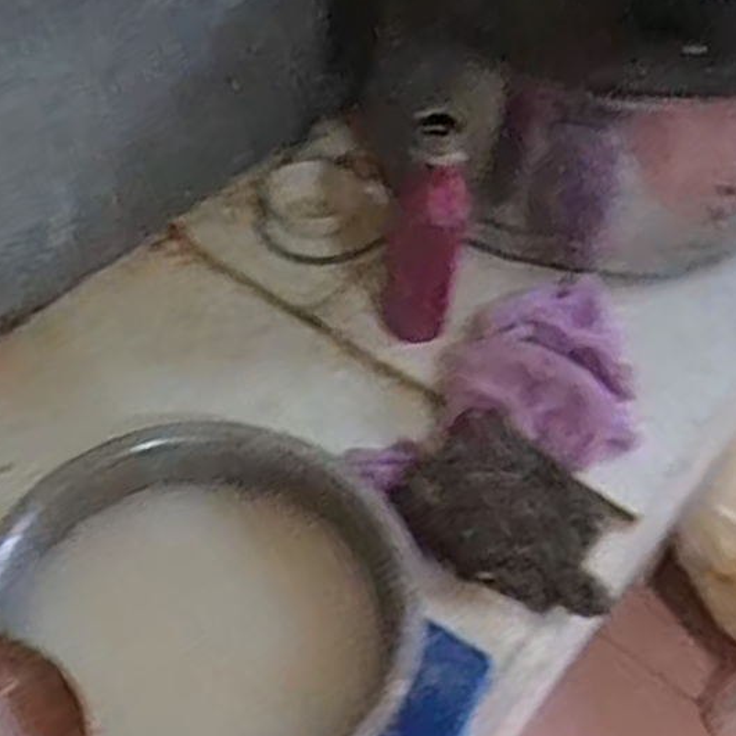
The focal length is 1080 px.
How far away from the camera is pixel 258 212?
4.027 ft

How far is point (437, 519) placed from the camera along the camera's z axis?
3.132 ft

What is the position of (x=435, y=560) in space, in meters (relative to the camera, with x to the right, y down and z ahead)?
(0.059, 0.167, 0.942)

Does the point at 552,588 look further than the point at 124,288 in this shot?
No

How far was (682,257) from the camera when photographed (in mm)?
1199

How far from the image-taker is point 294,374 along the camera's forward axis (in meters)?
1.122

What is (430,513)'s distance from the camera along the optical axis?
0.950 meters

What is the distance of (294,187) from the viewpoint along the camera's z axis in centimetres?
122.8

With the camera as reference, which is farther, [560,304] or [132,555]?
[560,304]

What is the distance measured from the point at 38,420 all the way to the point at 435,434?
394mm

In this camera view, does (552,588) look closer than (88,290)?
Yes

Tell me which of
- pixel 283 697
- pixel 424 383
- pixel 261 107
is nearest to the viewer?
pixel 283 697

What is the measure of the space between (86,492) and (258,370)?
294 mm

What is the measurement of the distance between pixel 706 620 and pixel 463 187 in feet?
2.469

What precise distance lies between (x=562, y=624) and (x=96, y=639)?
1.326 ft

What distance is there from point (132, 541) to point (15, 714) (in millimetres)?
147

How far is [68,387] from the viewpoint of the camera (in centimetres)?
111.2

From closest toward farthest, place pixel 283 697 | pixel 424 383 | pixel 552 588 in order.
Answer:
pixel 283 697 < pixel 552 588 < pixel 424 383

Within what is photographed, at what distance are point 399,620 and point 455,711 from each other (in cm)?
9.4

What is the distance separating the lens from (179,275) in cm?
119.6

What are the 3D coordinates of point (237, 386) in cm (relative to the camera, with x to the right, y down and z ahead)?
(-13.5, 1.8, 112.0)

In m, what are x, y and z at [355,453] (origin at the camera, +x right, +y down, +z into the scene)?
(-0.012, 0.082, 1.035)

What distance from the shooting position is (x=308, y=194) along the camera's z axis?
122.2cm
